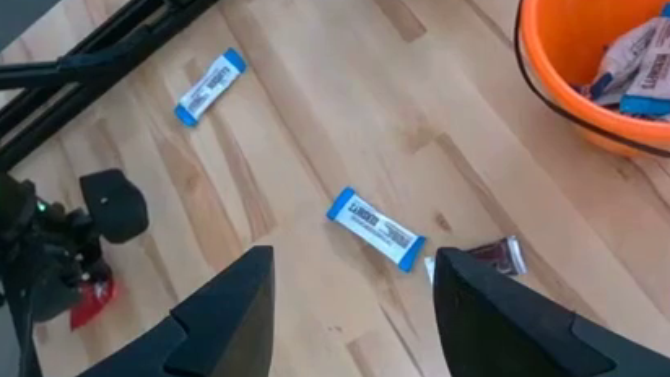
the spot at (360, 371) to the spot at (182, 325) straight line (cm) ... 40.8
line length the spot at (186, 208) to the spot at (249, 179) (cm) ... 7.9
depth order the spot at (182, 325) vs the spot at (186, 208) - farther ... spot at (186, 208)
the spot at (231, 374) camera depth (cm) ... 7.0
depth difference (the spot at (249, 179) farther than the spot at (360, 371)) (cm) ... 8.8
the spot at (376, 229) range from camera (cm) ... 46.5
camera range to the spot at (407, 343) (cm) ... 44.6
